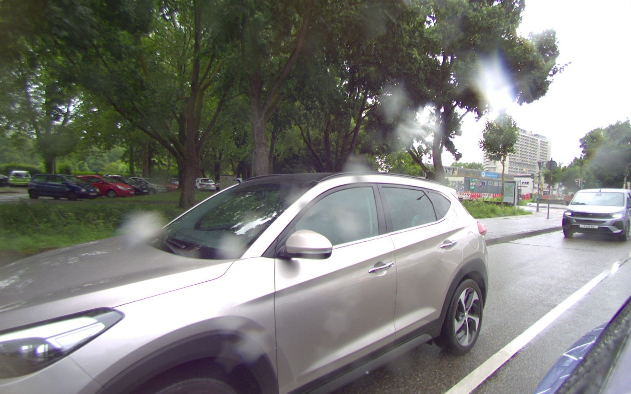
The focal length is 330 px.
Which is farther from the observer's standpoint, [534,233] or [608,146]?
[608,146]

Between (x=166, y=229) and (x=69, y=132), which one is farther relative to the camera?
(x=69, y=132)

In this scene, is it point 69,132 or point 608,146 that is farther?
point 608,146

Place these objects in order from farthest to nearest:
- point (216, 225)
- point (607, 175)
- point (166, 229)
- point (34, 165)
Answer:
point (607, 175) → point (34, 165) → point (216, 225) → point (166, 229)

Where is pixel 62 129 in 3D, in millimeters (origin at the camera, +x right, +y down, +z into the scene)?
(-27694, -6815, 36370)

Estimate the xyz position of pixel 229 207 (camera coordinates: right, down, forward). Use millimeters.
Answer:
(-784, 138, 3141)

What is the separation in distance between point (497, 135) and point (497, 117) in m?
1.28

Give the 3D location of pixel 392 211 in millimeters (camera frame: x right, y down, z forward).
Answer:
(669, 144, 2680)

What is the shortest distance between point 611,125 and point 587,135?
4.27 m

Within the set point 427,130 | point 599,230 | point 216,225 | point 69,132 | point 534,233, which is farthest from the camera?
point 69,132

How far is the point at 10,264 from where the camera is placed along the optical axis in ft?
16.9

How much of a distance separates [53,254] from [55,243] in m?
0.83

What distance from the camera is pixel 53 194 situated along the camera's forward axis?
58.3 ft

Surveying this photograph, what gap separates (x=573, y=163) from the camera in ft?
188

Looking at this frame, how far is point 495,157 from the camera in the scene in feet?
72.5

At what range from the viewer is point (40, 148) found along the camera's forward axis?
34151 millimetres

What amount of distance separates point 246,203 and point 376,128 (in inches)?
446

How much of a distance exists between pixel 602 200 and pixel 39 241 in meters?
18.9

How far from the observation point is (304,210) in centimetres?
375

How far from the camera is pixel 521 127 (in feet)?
70.7

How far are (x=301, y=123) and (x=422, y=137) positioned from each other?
12.7m

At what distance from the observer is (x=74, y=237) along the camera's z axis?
7.39 metres

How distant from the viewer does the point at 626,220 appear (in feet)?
35.7
